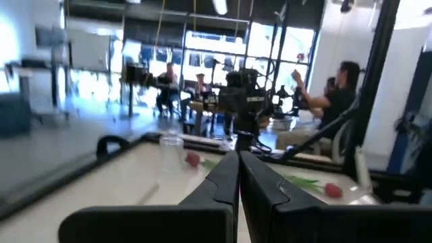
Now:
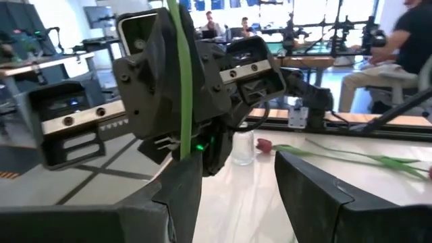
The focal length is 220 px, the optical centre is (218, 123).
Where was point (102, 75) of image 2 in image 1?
[37, 98]
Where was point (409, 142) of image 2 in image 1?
[314, 170]
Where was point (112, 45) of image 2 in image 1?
[59, 71]
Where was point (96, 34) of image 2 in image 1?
[41, 54]
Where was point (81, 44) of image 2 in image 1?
[19, 60]
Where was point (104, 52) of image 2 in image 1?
[46, 76]
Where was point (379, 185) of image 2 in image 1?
hidden
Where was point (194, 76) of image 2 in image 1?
moved
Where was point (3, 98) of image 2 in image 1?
out of view
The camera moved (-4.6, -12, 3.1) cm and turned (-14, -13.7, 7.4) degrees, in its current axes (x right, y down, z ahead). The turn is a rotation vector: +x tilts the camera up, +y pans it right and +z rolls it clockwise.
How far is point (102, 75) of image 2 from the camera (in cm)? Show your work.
In image 1: (37, 98)
Lens distortion: small
Without the rotation = (37, 98) rotated by (14, 13.7, -7.4) degrees = (102, 67)
Shift in y = 67 - 75 = -8 px, too small to triangulate
Estimated depth ≈ 399.2 cm
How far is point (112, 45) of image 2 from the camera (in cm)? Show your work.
In image 1: (59, 71)
Lens distortion: small
Without the rotation = (59, 71) rotated by (14, 13.7, -7.4) degrees = (112, 38)
Shift in y = 38 - 45 = -7 px, too small to triangulate
Estimated depth ≈ 387.7 cm
